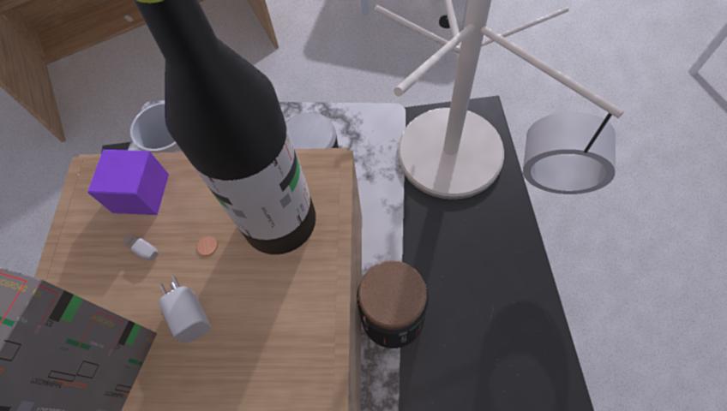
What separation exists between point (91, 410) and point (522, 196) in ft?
1.831

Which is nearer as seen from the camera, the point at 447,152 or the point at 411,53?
the point at 447,152

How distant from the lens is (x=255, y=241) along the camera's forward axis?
0.449 metres

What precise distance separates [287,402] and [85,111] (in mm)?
1639

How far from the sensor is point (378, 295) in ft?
1.670

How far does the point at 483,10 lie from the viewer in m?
0.464

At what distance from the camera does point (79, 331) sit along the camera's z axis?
1.128 feet

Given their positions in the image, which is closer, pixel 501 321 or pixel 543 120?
pixel 543 120

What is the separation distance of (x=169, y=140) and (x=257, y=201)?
43.1cm

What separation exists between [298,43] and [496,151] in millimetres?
1270

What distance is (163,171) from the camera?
509mm

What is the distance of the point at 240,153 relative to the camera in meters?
0.315

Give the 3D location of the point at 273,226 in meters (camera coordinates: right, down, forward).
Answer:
(-0.078, 0.018, 0.417)

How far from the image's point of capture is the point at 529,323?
0.601m

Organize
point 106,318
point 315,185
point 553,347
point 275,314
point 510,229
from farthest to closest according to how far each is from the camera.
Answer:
1. point 510,229
2. point 553,347
3. point 315,185
4. point 275,314
5. point 106,318

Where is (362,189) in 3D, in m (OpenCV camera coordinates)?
(-0.002, -0.023, 0.696)

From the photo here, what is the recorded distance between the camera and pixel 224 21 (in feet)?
6.047

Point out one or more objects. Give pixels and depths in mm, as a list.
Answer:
- plug (183,312): 418 mm
- block (129,181): 464 mm
